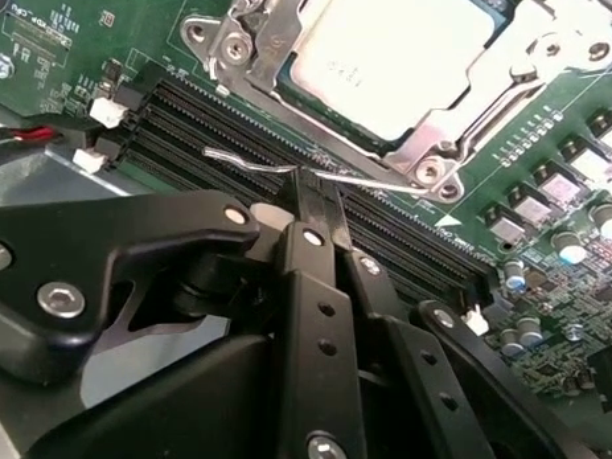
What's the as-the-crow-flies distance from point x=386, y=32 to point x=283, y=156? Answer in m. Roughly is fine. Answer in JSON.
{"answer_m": 0.05}

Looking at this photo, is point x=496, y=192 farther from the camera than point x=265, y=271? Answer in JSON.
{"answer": true}

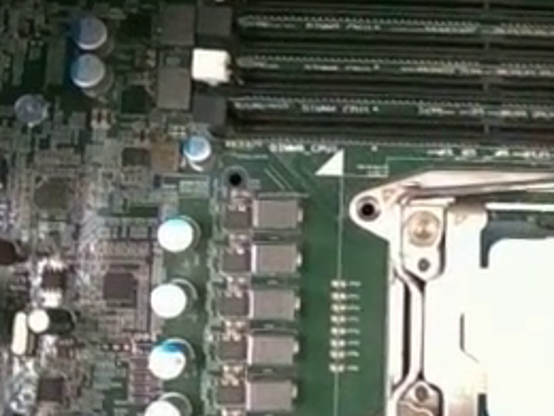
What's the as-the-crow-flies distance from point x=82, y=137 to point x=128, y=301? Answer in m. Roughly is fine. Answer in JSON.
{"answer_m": 0.04}

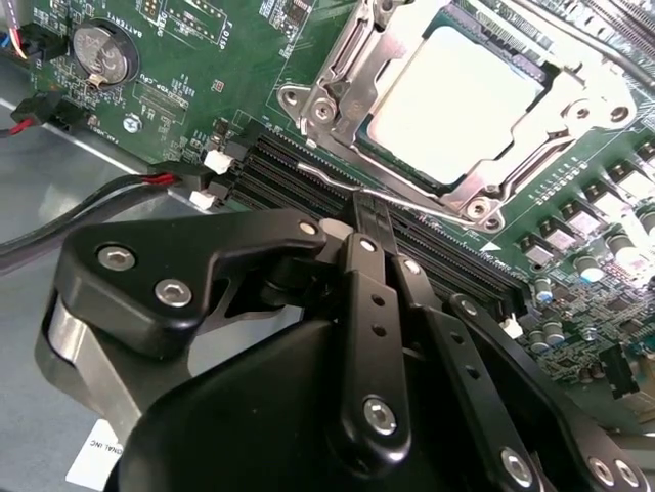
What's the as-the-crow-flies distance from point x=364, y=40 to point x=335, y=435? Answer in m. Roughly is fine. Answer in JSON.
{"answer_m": 0.11}

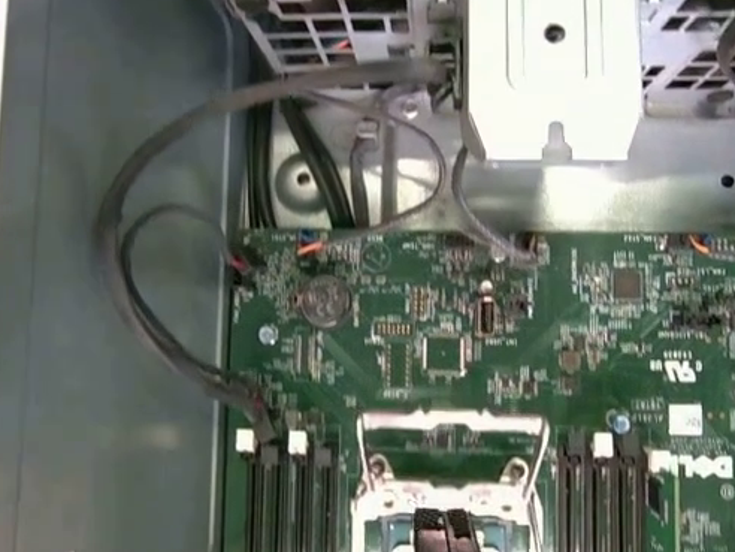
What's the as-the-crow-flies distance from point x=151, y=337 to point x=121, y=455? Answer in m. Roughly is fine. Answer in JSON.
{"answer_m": 0.04}

